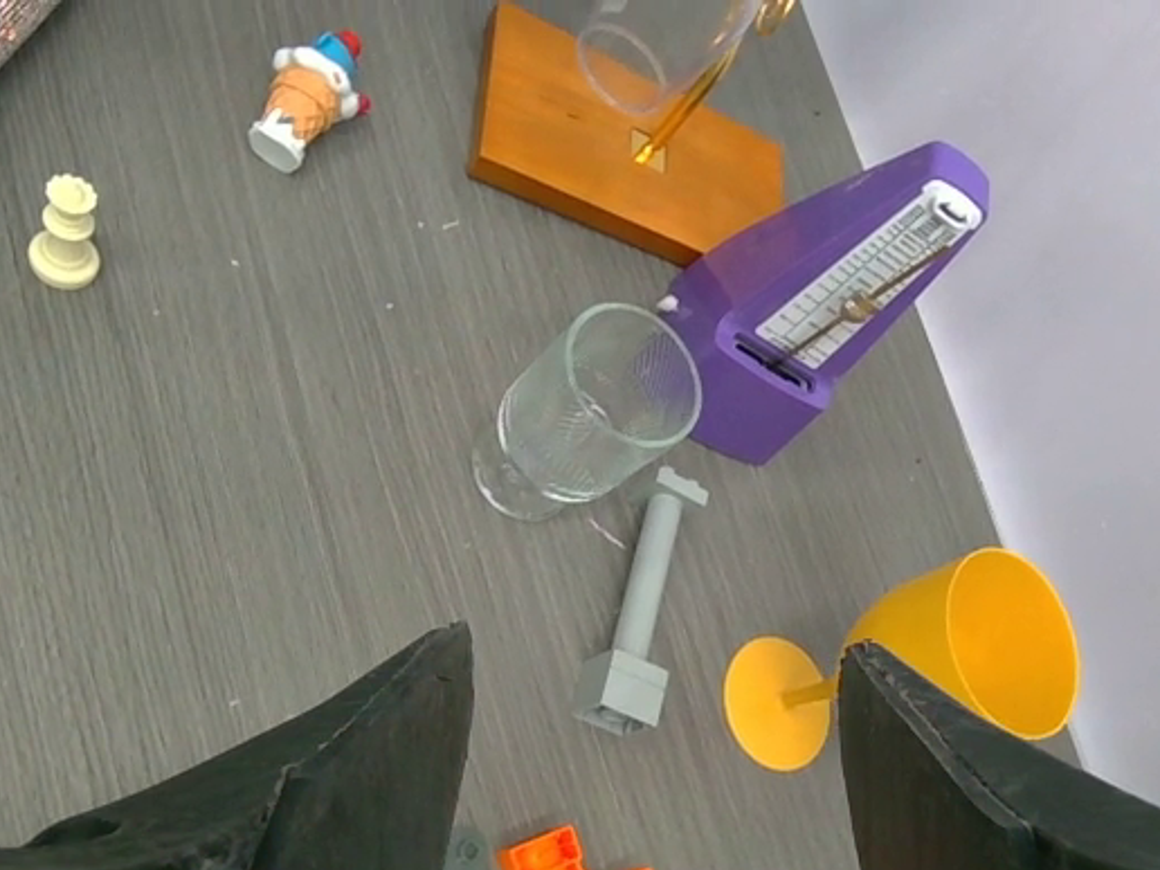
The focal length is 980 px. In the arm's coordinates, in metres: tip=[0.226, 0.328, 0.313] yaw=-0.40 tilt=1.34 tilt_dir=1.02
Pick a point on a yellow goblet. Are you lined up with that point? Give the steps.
Yellow goblet: at (983, 641)
Going straight down, the gripper lands at: (244, 842)
Offset right in the image ~ 0.284 m
Offset up in the image ~ 0.097 m
Image right, in the arm's axes = (cos(yaw), sin(yaw)) = (cos(-0.40), sin(-0.40)) = (0.921, -0.389)
Image up, in the arm's axes = (-sin(yaw), cos(yaw)) = (0.389, 0.921)
Move = offset right * image right + offset up * image up = 0.284 * (0.921, -0.389) + 0.097 * (0.389, 0.921) = (0.299, -0.021) m
Goal = tip + move = (0.226, 0.328) + (0.299, -0.021) = (0.525, 0.307) m
Length of the move = sqrt(0.299**2 + (-0.021)**2) = 0.300 m
Lined up (within 0.02 m)? 0.300 >= 0.02, so no
